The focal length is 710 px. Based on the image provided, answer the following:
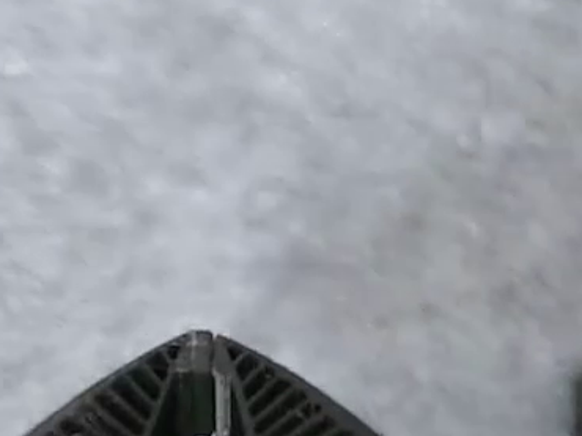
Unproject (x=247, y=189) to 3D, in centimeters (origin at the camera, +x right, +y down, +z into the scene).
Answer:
(-0.9, -0.6, 15.5)

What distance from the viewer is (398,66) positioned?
0.155 meters

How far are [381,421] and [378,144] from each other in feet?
0.205

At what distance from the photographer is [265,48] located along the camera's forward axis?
0.151 metres

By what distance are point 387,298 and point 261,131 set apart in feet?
0.152

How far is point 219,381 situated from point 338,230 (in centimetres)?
5.8

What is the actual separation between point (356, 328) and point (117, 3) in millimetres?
87

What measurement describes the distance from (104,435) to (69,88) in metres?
0.081

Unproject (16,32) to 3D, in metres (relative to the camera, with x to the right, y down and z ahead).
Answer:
(-0.057, -0.039, 0.146)

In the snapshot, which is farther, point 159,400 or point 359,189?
point 359,189

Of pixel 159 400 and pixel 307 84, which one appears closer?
pixel 159 400

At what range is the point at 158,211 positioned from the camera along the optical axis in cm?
15.4

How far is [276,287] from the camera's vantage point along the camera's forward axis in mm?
159

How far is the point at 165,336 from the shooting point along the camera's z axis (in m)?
0.158

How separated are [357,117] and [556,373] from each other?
0.242 ft

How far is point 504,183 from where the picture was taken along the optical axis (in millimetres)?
161

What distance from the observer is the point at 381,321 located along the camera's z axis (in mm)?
162

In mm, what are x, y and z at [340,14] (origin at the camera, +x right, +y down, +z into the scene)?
(10, -43, 152)

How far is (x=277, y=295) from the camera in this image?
0.159 m

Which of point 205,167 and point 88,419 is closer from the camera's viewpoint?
point 88,419

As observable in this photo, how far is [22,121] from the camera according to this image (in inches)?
5.85
